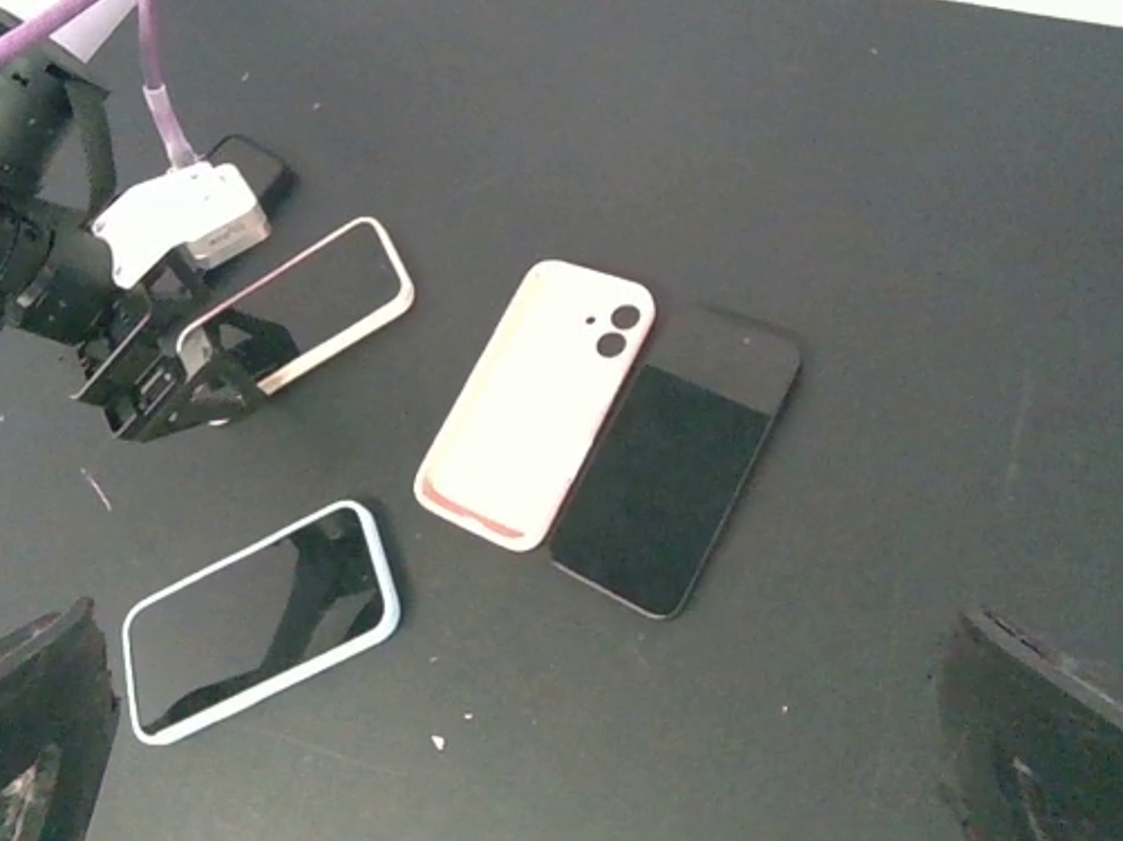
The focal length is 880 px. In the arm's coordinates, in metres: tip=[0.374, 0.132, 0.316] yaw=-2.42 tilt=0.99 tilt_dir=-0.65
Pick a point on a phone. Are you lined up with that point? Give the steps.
Phone: pixel (502, 461)
Going straight down, the gripper lands at: (744, 787)
Gap right in the picture ≈ -0.100 m
Gap up in the picture ≈ 0.151 m
Picture right, in the arm's axes = (cos(yaw), sin(yaw)) = (cos(-2.42), sin(-2.42)) = (-0.751, -0.661)
Picture up, in the arm's axes = (-sin(yaw), cos(yaw)) = (0.661, -0.751)
Move = gap right · picture right + gap up · picture up = -0.100 · (-0.751, -0.661) + 0.151 · (0.661, -0.751) = (0.175, -0.047) m
Target = tip + move = (0.374, 0.132) + (0.175, -0.047) = (0.549, 0.085) m
Distance to move = √(0.175² + (-0.047)²) = 0.181 m
Lined up (within 0.02 m)? 0.181 ≥ 0.02, so no
